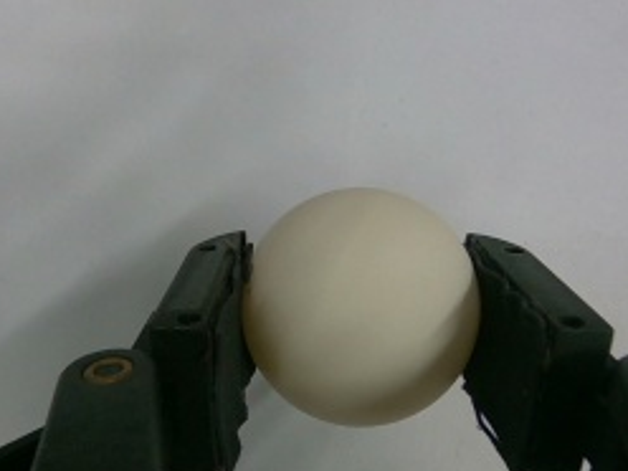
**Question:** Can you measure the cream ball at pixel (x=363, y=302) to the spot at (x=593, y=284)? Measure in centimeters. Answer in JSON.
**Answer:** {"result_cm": 12}

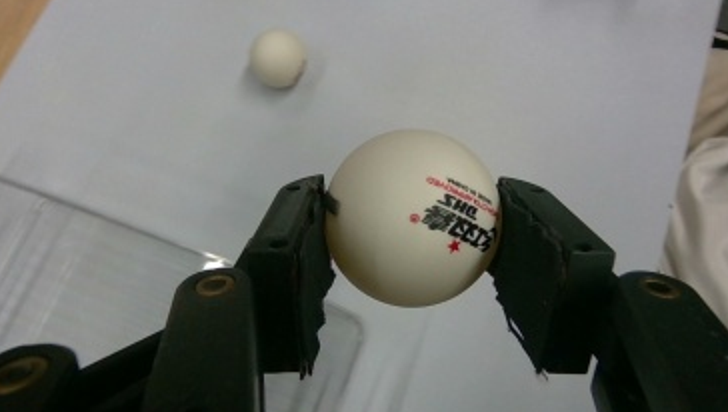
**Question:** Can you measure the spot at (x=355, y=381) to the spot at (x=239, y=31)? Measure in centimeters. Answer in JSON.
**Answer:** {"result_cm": 27}

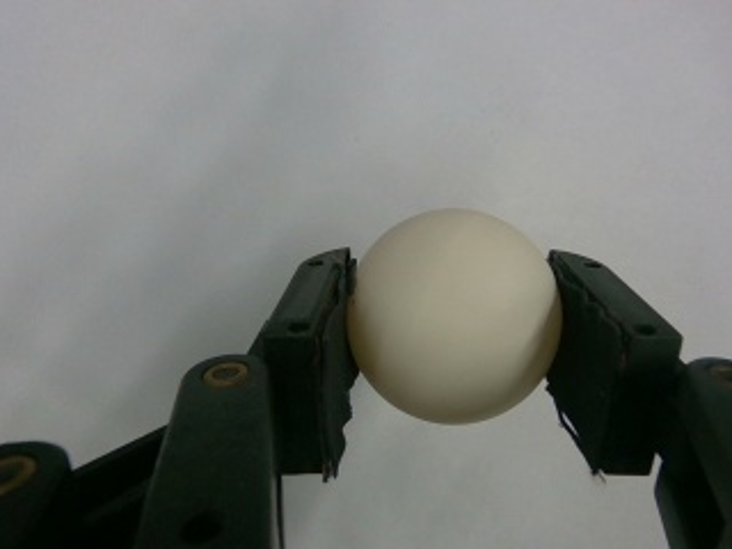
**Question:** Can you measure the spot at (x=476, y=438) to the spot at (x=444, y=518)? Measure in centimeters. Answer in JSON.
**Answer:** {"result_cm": 3}

